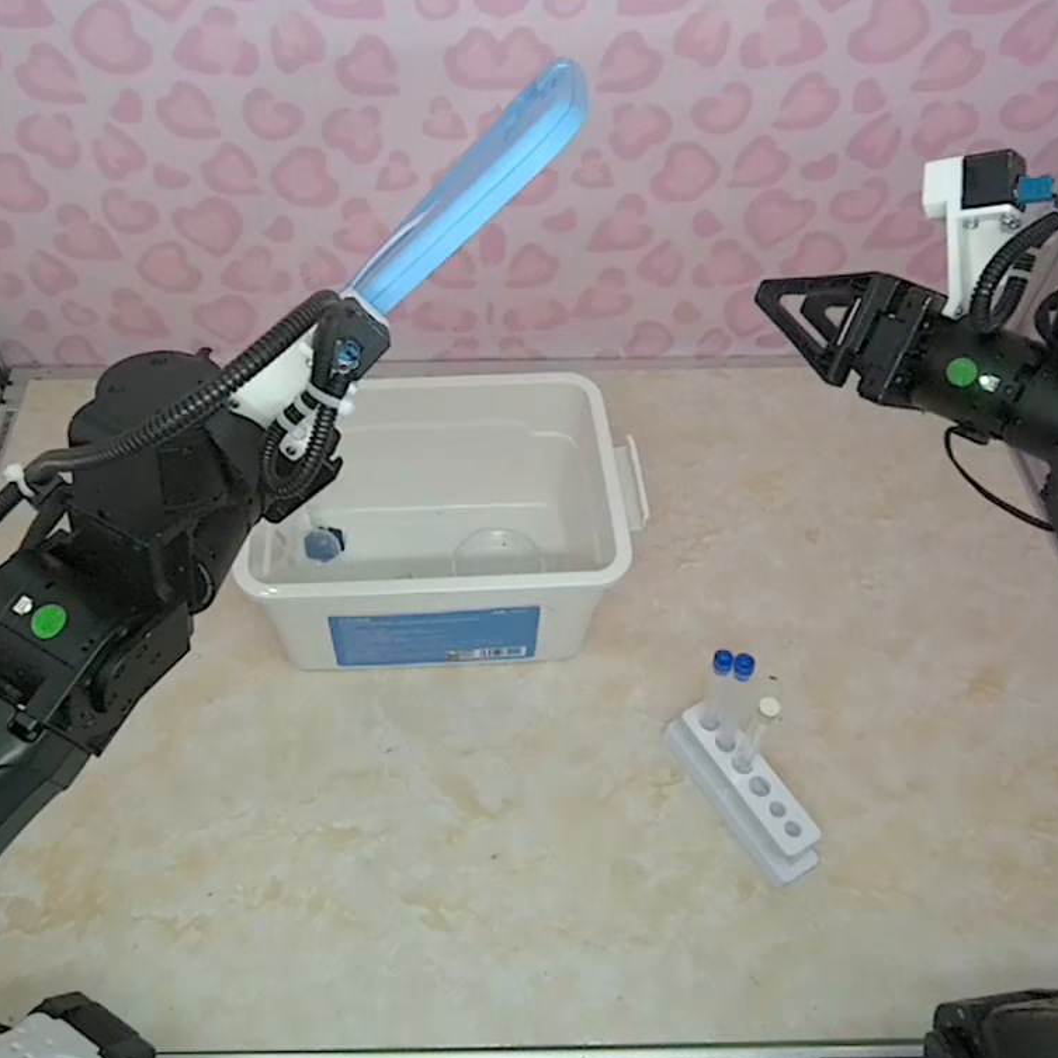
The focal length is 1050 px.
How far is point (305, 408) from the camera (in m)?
0.529
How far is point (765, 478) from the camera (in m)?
1.135
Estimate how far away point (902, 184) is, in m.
1.082
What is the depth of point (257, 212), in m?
1.107
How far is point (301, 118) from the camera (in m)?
1.023
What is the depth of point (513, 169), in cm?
54.3
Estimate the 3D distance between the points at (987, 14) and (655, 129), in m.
0.304
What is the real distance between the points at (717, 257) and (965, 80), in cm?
28.7
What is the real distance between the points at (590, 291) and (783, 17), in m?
0.342
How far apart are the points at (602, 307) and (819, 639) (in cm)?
44.0
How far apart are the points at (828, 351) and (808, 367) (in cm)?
1.5
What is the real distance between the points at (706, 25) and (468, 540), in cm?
52.9
